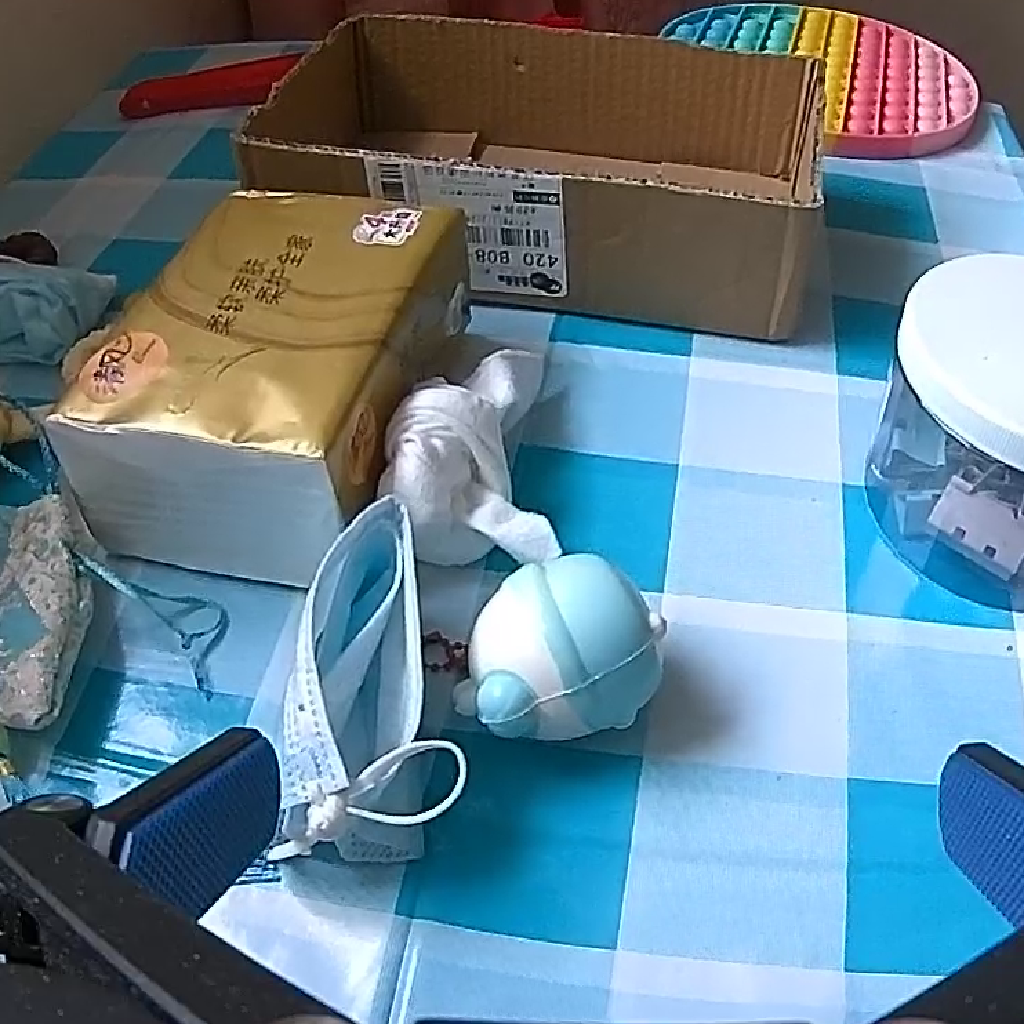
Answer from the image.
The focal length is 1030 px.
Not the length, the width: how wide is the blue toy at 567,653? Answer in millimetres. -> 49 mm
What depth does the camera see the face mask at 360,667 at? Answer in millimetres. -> 238 mm
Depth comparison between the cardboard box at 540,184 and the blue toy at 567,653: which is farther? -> the cardboard box
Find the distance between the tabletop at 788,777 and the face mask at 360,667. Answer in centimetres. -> 11.8 cm
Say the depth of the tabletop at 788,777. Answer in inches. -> 10.7 in
